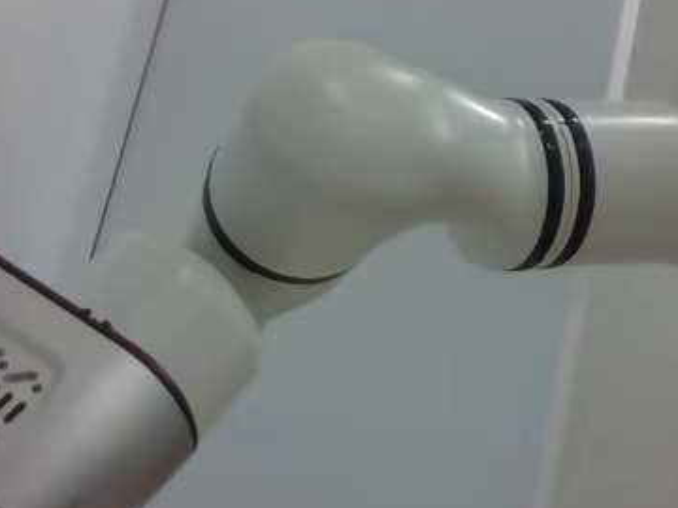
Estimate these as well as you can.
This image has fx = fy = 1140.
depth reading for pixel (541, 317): 32.5 inches
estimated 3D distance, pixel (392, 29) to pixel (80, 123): 10.1 inches
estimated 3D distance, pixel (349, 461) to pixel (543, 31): 14.1 inches
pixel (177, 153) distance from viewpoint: 36.6 inches
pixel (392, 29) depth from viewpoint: 36.0 inches
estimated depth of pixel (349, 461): 32.6 inches
